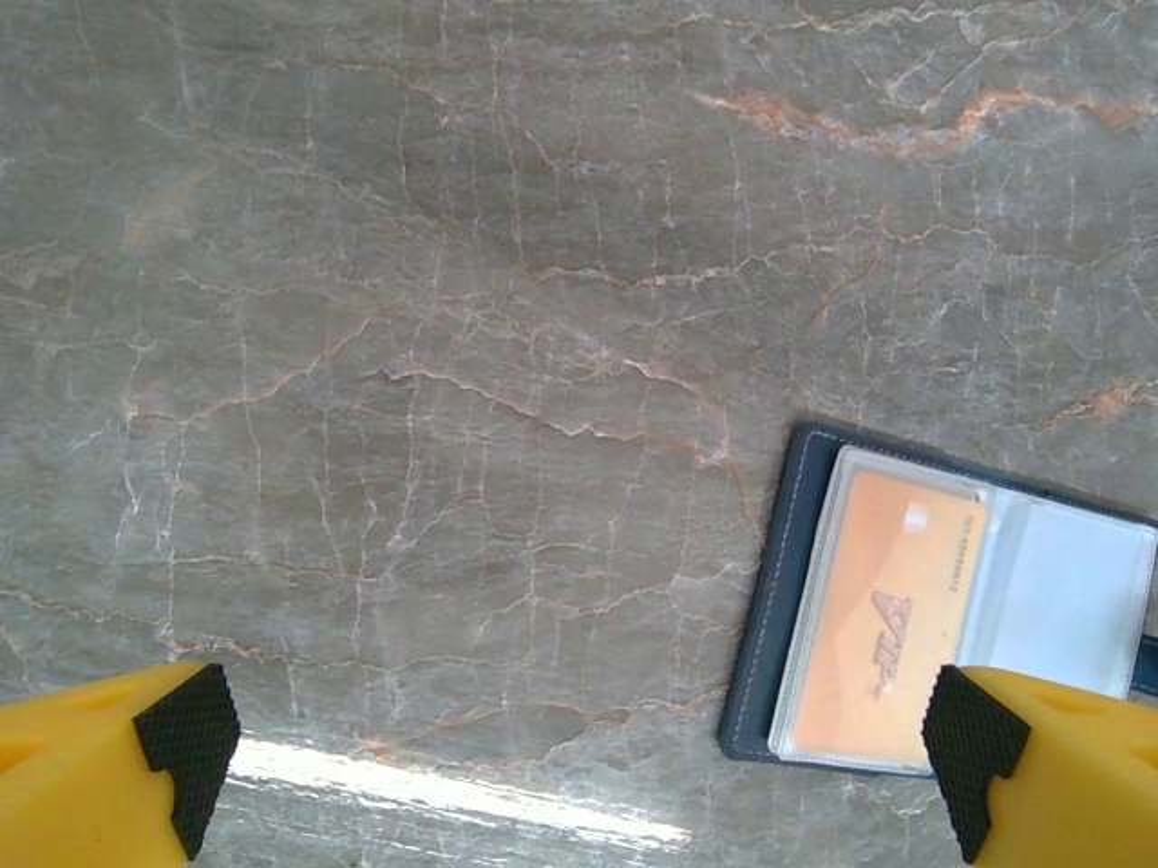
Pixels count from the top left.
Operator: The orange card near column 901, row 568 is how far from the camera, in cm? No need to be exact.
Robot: 22 cm.
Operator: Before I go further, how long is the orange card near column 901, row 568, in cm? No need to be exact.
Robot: 9 cm.
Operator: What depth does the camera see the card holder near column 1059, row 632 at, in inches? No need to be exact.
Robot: 9 in.
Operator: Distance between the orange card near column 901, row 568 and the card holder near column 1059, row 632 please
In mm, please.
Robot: 70 mm.
